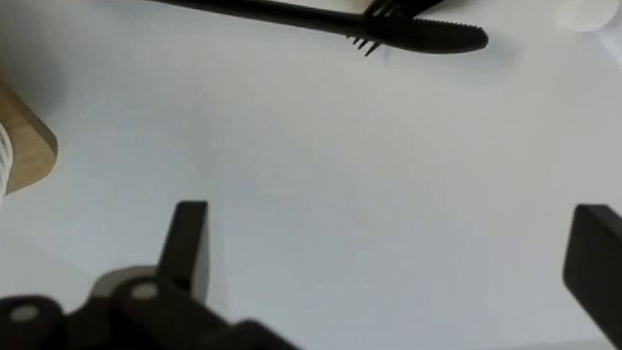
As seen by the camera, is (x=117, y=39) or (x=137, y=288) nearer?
(x=137, y=288)

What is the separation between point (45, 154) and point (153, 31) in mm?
85

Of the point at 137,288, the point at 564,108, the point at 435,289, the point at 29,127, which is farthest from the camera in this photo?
the point at 435,289

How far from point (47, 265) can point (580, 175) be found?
0.375 m

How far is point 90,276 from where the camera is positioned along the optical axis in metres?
0.482

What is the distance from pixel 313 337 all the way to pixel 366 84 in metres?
0.289

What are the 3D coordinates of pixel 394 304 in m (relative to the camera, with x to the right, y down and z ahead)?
(0.068, 0.107, 0.566)

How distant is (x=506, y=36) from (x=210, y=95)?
0.165m

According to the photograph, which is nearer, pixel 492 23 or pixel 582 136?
pixel 492 23

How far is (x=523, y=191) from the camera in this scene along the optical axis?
0.473m

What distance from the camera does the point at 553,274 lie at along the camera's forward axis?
0.562 m

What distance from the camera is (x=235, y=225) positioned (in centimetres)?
45.9

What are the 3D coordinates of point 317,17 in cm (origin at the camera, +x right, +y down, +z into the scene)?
(0.3, -7.7, 32.4)

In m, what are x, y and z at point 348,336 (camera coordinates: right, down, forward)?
(0.032, 0.143, 0.599)

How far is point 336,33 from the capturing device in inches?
13.06

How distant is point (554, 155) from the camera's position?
17.68 inches

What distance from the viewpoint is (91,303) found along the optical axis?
11.9 centimetres

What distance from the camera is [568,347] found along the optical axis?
0.672m

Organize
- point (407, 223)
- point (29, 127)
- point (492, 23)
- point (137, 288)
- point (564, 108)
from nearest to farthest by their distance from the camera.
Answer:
point (137, 288) → point (29, 127) → point (492, 23) → point (564, 108) → point (407, 223)

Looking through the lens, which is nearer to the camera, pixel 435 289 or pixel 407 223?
pixel 407 223

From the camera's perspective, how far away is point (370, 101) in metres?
0.391

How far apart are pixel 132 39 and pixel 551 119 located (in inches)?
10.14

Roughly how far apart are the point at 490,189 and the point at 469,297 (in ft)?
0.463
